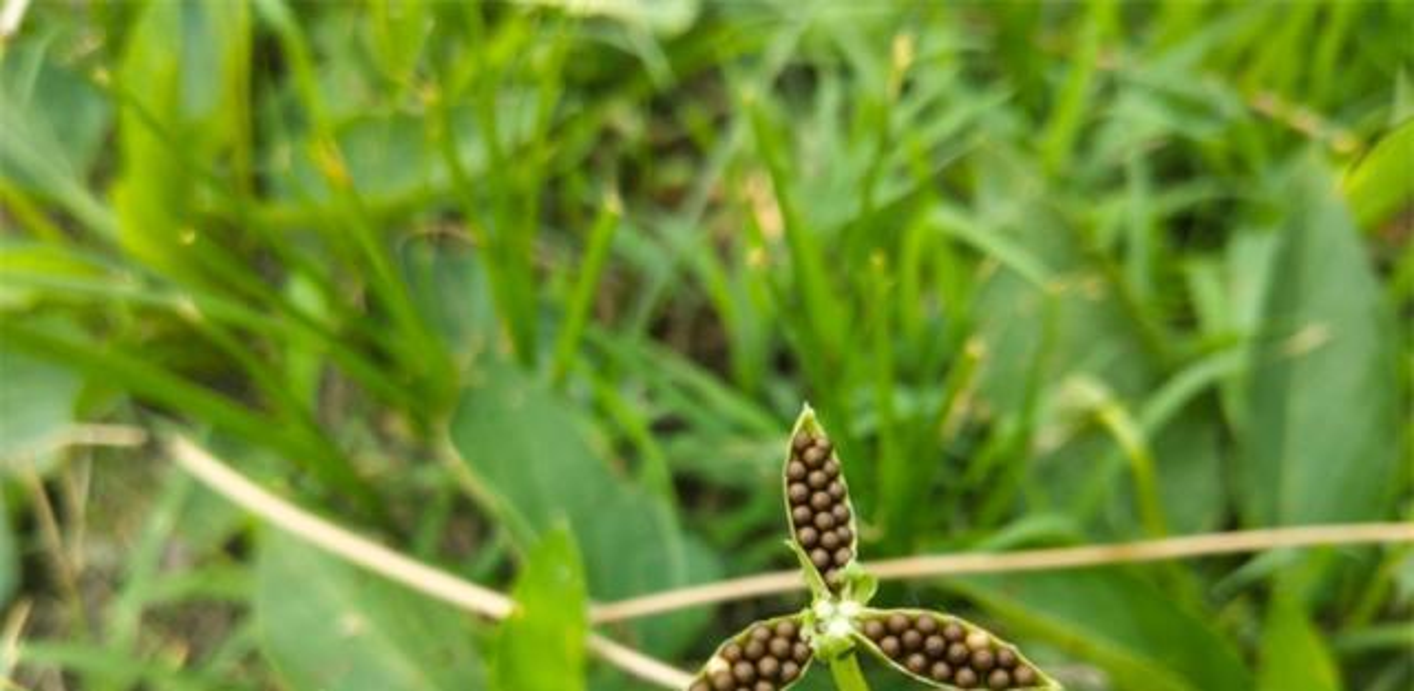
depth at the seed pod at (818, 502) (centimetres) ... 16.7
lens-to-point at (869, 486) distance (centimetres) ... 22.5
distance from camera to the point at (1271, 394) (centimetres) ... 23.6
measured distance the point at (968, 299) to the seed pod at (818, 502) (centimetres) ... 8.1
the point at (1244, 420) distance from lens (centimetres) ... 23.5
lens-to-point at (968, 299) distance (centimetres) ... 24.3
